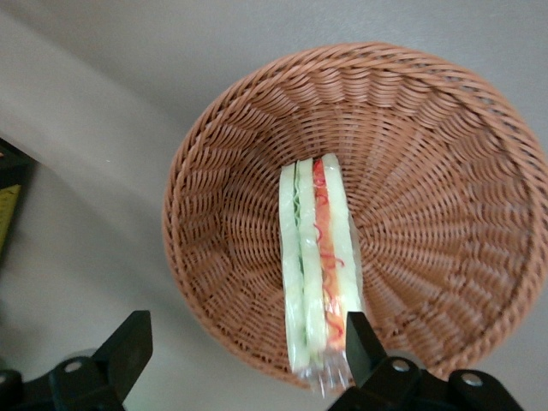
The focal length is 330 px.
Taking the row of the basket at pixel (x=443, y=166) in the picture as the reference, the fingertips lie below it.
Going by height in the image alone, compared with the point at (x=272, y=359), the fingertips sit higher.
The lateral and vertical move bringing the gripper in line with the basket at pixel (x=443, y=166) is 15 centimeters to the right and 7 centimeters up.
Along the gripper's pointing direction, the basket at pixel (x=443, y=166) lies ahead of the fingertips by 11 centimeters.
